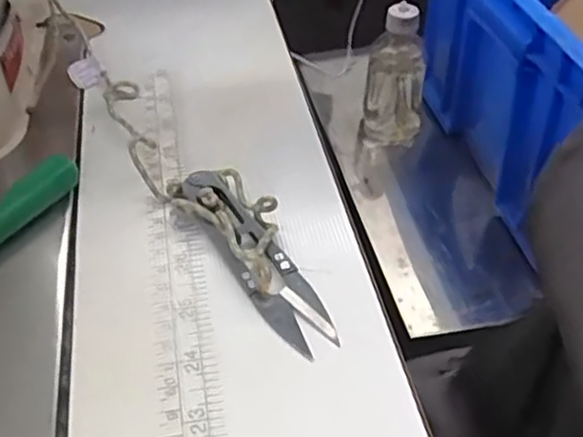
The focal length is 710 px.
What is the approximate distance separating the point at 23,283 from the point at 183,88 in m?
0.150

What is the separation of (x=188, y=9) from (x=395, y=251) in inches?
11.90

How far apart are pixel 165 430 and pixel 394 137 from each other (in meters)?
0.589

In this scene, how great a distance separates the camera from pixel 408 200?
0.721 metres

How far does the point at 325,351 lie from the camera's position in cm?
26.1

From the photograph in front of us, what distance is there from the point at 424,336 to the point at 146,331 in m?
0.370

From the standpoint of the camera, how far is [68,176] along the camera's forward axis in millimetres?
316

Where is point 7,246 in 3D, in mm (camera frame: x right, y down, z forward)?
(-120, 12, 292)

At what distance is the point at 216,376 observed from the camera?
252 mm

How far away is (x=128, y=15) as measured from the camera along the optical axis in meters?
0.461

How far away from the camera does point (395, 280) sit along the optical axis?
63.2 cm

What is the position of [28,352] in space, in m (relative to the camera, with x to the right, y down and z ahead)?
(-0.112, 0.057, 0.295)

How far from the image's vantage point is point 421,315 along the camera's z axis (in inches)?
23.84

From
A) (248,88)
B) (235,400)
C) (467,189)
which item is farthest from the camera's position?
(467,189)

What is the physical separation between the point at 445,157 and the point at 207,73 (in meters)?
0.420

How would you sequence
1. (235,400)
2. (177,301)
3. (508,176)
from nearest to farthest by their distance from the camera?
(235,400) → (177,301) → (508,176)

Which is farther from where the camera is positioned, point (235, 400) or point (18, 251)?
point (18, 251)

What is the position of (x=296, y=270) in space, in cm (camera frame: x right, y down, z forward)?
(0.2, 2.1, 28.7)

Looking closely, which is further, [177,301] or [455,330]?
[455,330]

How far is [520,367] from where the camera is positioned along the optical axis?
38.0 centimetres

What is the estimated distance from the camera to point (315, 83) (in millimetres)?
861

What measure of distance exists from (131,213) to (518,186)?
1.399ft

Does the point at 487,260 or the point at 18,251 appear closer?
the point at 18,251
